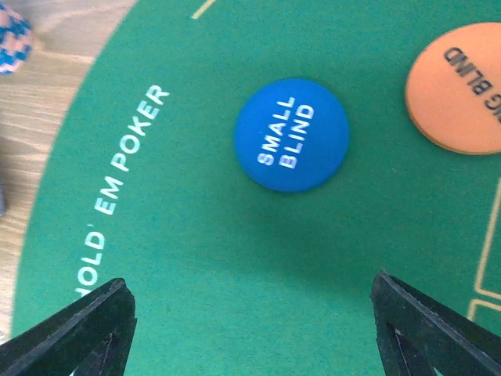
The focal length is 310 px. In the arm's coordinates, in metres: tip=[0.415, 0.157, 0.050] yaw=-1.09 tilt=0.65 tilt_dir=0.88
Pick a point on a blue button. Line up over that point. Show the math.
Blue button: pixel (291, 135)
Where the gripper would land: (277, 277)
Offset right in the picture ≈ 0.009 m
Offset up in the picture ≈ 0.060 m
Picture right, in the arm's axes = (cos(yaw), sin(yaw)) = (cos(-1.09), sin(-1.09)) = (0.462, -0.887)
Picture up, in the arm's axes = (-sin(yaw), cos(yaw)) = (0.887, 0.462)
Move = offset right * picture right + offset up * picture up = 0.009 * (0.462, -0.887) + 0.060 * (0.887, 0.462) = (0.057, 0.020) m
New position = tip + move = (0.415, 0.157) + (0.057, 0.020) = (0.472, 0.177) m
Length of the move = sqrt(0.057^2 + 0.020^2) = 0.060 m
Lined up before the move (within 0.02 m)? 0.060 >= 0.02, so no
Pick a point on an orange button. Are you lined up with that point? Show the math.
Orange button: pixel (462, 86)
Where the gripper would land: (277, 277)
Offset right in the picture ≈ 0.073 m
Offset up in the picture ≈ 0.073 m
Picture right, in the arm's axes = (cos(yaw), sin(yaw)) = (cos(-1.09), sin(-1.09)) = (0.462, -0.887)
Picture up, in the arm's axes = (-sin(yaw), cos(yaw)) = (0.887, 0.462)
Move = offset right * picture right + offset up * picture up = 0.073 * (0.462, -0.887) + 0.073 * (0.887, 0.462) = (0.098, -0.031) m
New position = tip + move = (0.415, 0.157) + (0.098, -0.031) = (0.513, 0.126) m
Length of the move = sqrt(0.098^2 + (-0.031)^2) = 0.103 m
Lined up (within 0.02 m)? 0.103 >= 0.02, so no
